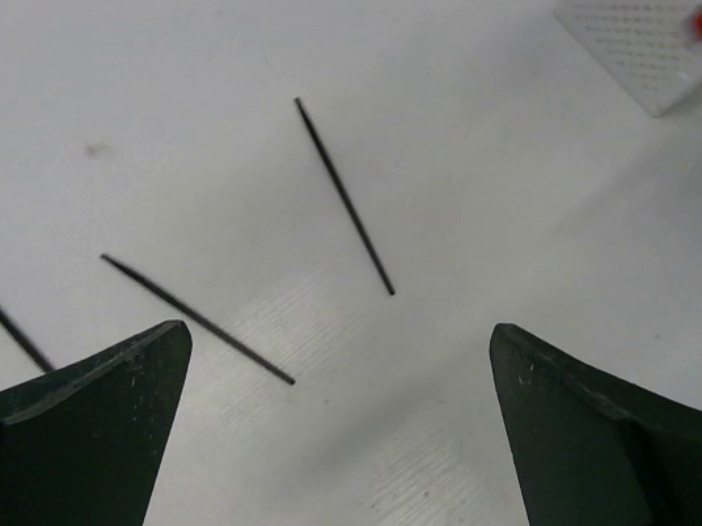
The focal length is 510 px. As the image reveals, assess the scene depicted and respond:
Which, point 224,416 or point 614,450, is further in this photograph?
point 224,416

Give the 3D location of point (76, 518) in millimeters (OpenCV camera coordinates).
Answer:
(-50, 47, 92)

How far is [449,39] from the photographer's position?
39.2 cm

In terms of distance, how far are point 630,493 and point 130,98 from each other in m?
0.401

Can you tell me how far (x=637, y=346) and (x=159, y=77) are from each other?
0.394 meters

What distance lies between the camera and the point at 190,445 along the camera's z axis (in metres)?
0.331

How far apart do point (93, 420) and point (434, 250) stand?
0.934ft

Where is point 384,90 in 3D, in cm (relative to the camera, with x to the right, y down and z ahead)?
(2.5, -12.8, 38.3)

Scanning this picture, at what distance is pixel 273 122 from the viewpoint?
377 millimetres

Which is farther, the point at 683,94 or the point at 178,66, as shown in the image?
the point at 178,66

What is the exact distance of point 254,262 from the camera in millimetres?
356

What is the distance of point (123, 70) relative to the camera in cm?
38.6

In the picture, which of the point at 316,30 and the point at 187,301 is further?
the point at 316,30

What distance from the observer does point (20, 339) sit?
0.343 metres

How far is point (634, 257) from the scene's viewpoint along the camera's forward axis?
35.8cm

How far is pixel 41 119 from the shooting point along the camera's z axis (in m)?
0.377

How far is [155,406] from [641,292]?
339 mm
